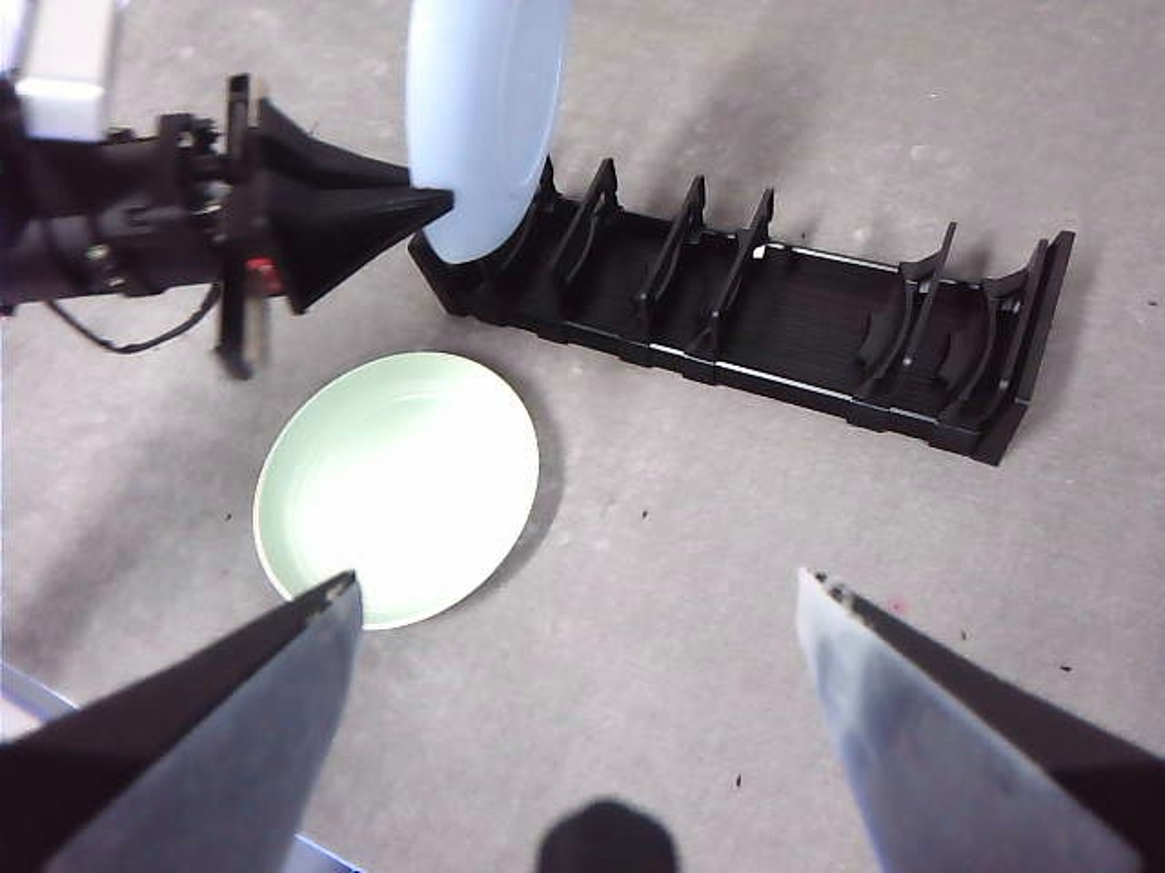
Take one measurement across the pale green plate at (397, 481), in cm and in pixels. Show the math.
True size: about 18.6 cm
Edge pixels: (277, 440), (519, 532)
Apparent size = sqrt((519 - 277)^2 + (532 - 440)^2) = 259 px
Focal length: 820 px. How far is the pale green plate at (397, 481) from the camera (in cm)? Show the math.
Depth = focal length * true size / apparent size = 820 * 18.6 / 259 = 58.9 cm
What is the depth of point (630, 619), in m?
0.500
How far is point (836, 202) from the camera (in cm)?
60.2
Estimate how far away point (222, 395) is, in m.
0.638
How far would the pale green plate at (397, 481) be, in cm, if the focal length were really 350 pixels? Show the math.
Depth = focal length * true size / apparent size = 350 * 18.6 / 259 = 25.1 cm
